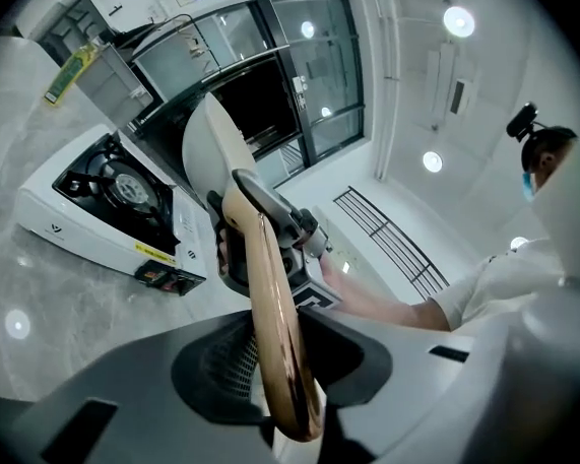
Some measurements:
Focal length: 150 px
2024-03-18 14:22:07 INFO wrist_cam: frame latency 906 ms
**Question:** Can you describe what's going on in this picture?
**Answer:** A wide, tilted view shows a gripper with a long wooden-handled utensil in front of it, over a pale marble-look surface with a portable stove. A person wearing a face mask and something strapped to their head is at the right, with an arm reaching toward the middle. Behind them is a bright white room with ceiling lights and dark-framed glass.

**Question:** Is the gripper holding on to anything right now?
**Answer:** Yes, it appears to be holding a long, light-brown wooden handle.

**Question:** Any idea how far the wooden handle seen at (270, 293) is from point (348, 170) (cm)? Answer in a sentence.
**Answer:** The actual distance between the wooden handle seen at (270, 293) and point (348, 170) is close to 439 cm.

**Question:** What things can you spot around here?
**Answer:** Portable stove, wooden-handled utensil, grey gripper, masked person, ceiling lights, dark-framed glass, yellow-green item

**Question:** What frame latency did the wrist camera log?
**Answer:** 906 ms

